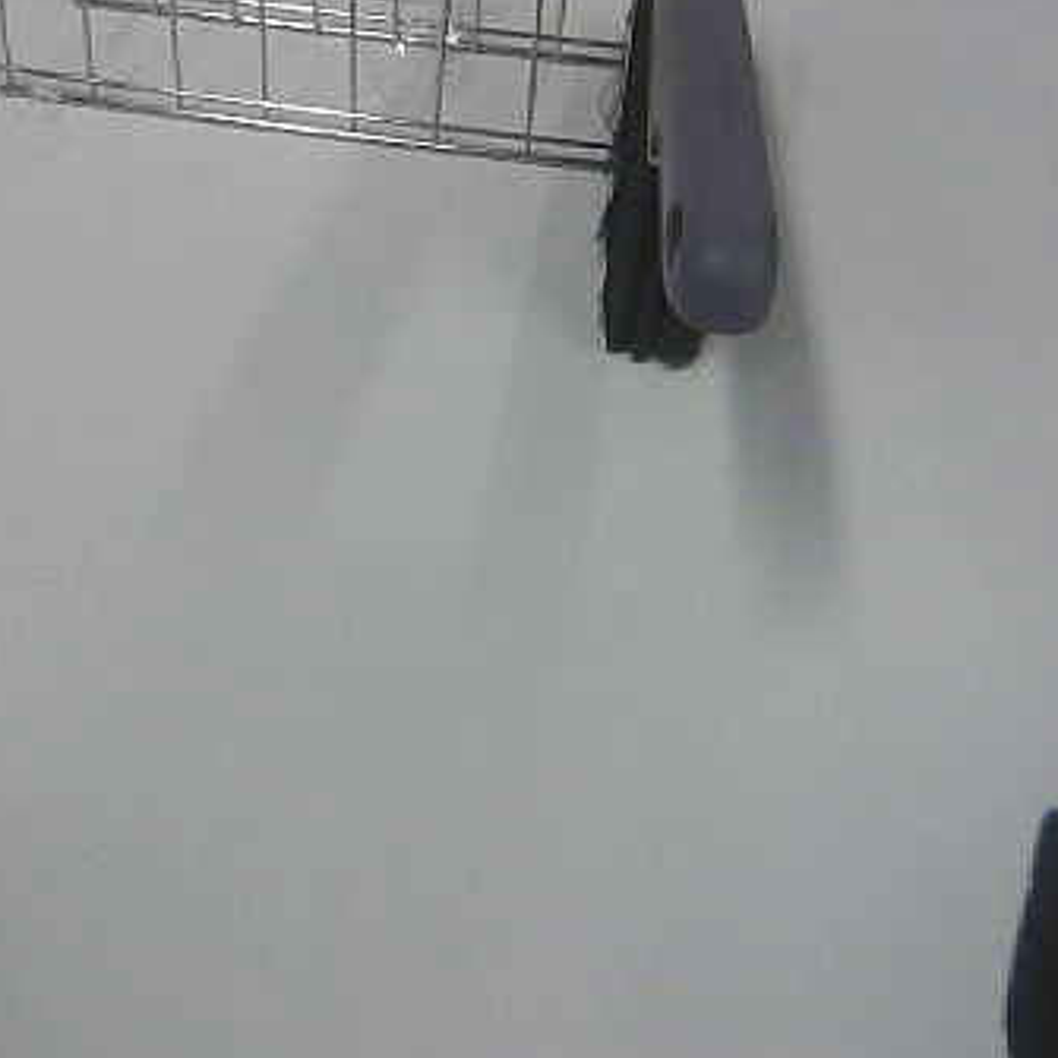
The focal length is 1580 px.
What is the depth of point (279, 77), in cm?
67.9
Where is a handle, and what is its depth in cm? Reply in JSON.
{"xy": [721, 241], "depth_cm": 38.2}
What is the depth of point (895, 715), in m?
0.451
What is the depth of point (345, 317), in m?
0.567
